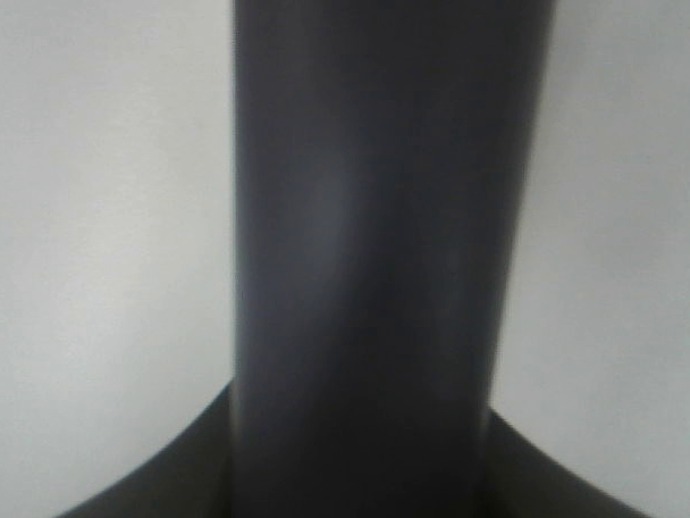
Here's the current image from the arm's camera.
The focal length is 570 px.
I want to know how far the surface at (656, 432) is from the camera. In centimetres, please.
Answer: about 27.6 cm
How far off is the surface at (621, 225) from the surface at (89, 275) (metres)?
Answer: about 0.219 m
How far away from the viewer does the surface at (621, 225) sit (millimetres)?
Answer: about 237 mm
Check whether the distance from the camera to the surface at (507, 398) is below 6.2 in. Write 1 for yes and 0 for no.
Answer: 0
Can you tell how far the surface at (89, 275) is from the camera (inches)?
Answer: about 9.1 in
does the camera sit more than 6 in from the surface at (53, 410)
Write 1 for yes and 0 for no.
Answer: 1
